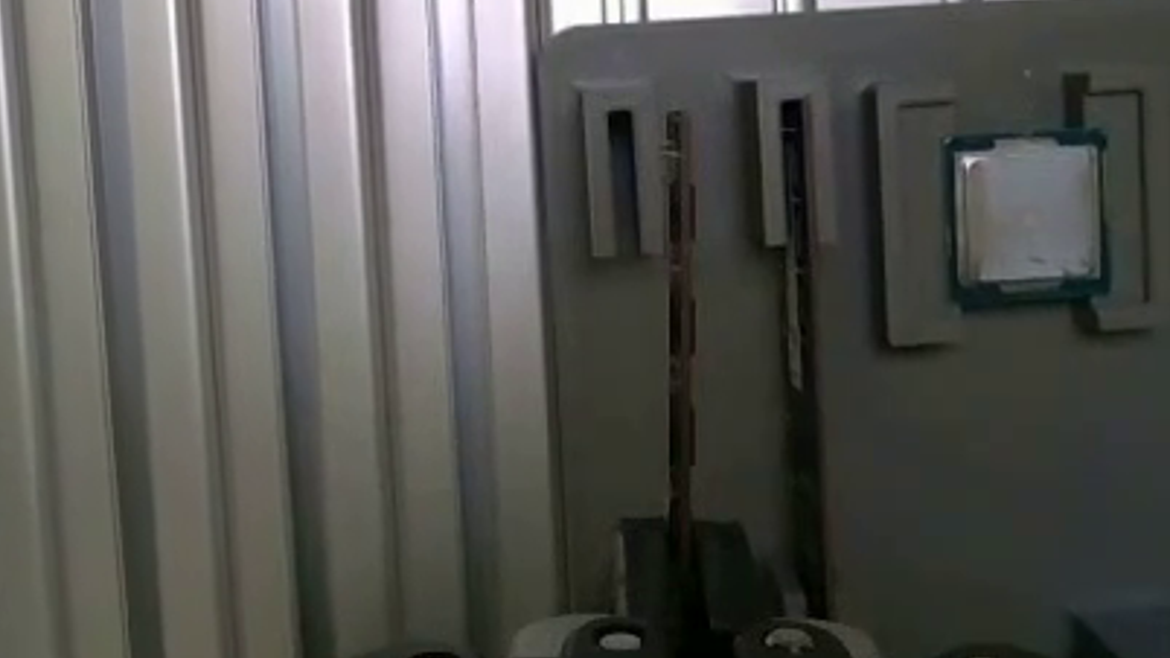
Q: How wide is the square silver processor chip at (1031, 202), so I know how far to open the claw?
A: 3.2 cm
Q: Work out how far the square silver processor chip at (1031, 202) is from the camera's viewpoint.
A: 24.5 cm
